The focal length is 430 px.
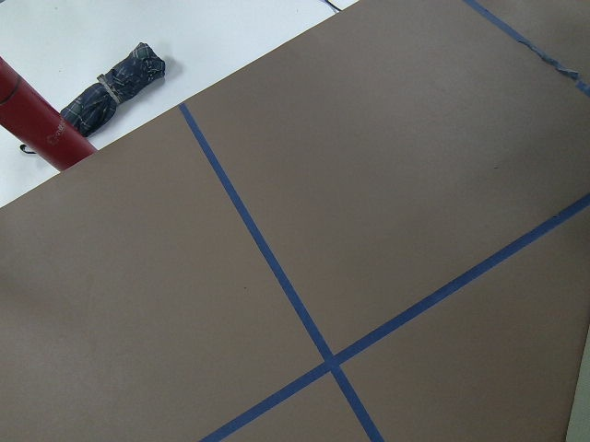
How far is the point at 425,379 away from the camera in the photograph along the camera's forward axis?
0.390 metres

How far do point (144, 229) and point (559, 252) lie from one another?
450 millimetres

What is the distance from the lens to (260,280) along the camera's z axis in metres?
0.462

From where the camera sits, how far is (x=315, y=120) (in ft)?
1.763

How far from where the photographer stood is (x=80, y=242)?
527 mm

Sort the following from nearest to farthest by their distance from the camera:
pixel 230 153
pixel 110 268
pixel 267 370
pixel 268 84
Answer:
pixel 267 370 → pixel 110 268 → pixel 230 153 → pixel 268 84

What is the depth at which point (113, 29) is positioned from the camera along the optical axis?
856 mm

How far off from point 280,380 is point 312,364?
34 millimetres

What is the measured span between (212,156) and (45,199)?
23.3cm

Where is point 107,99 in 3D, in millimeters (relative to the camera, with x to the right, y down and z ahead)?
(-320, -211, 730)

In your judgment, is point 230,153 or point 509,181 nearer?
point 509,181

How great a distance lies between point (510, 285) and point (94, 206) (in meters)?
0.488

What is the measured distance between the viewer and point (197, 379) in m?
0.429

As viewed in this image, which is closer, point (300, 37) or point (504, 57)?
point (504, 57)

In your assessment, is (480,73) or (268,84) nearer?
(480,73)

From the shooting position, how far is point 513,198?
1.461ft

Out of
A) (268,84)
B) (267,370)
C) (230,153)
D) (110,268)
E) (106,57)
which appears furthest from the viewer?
(106,57)

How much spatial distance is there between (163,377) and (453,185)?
365 millimetres

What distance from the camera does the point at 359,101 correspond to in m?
0.537

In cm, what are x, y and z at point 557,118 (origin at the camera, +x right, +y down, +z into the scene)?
(29.0, -11.7, 47.4)

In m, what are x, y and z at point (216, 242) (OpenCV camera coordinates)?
(-0.091, 0.022, 0.491)

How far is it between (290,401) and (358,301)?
0.116m

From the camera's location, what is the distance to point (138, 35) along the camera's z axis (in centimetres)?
83.4
